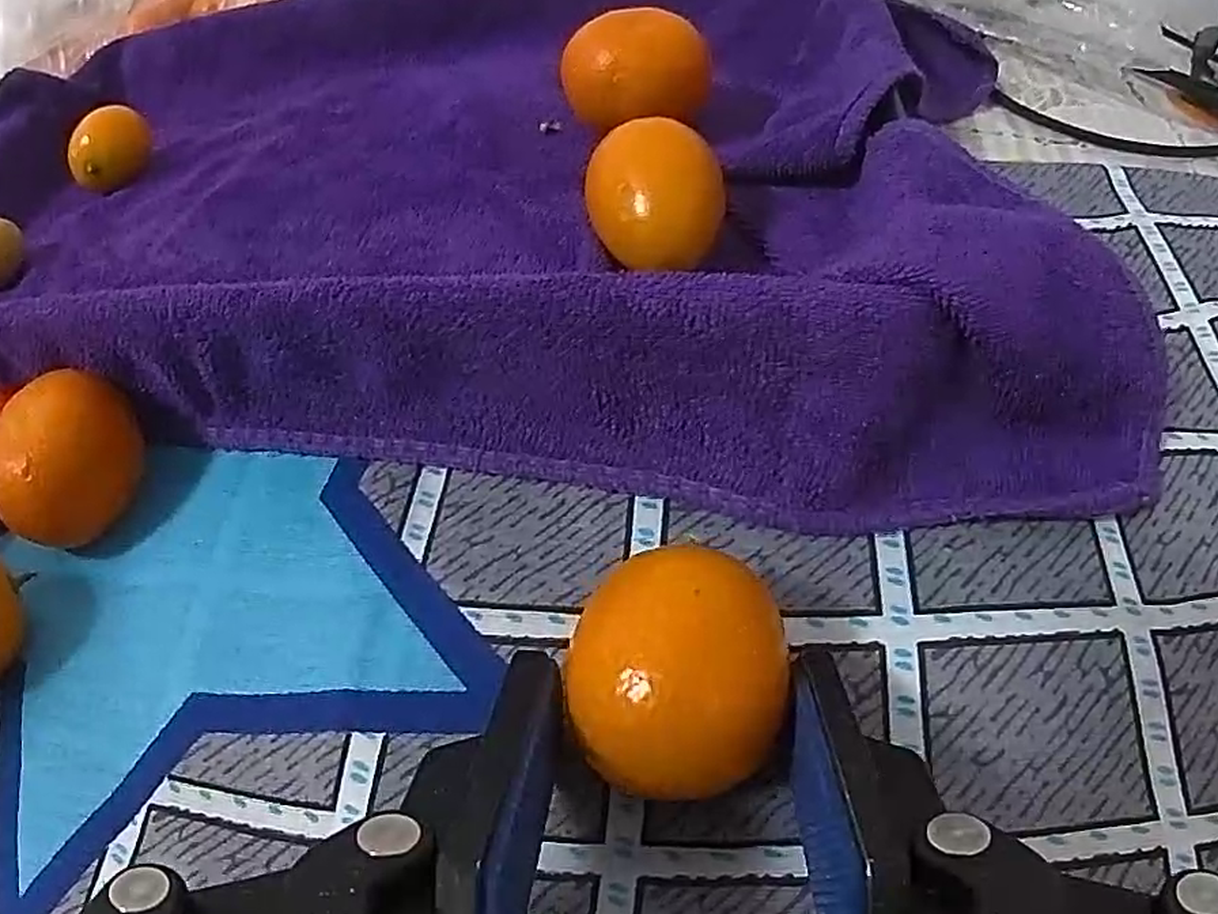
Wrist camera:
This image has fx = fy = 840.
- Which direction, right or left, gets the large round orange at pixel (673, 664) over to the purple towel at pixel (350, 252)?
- left
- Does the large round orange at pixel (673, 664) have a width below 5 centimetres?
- yes
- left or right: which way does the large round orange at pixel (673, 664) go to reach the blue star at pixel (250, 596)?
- left
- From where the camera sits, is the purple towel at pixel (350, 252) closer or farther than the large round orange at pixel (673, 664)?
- farther
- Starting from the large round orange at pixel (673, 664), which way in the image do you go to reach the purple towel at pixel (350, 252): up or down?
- up
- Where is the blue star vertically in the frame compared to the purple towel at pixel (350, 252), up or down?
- down
